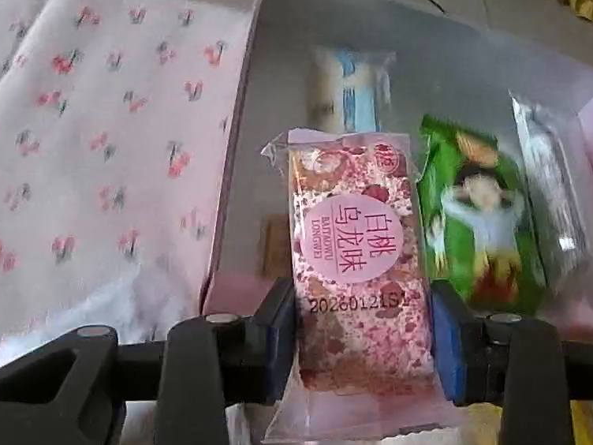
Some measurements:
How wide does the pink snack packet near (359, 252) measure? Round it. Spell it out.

three centimetres

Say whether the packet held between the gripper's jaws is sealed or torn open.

The packet in the gripper looks sealed.

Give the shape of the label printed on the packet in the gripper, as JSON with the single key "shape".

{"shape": "round"}

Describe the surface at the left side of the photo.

It is a pale pink or white cloth-like surface with a pattern of small red and dark motifs.

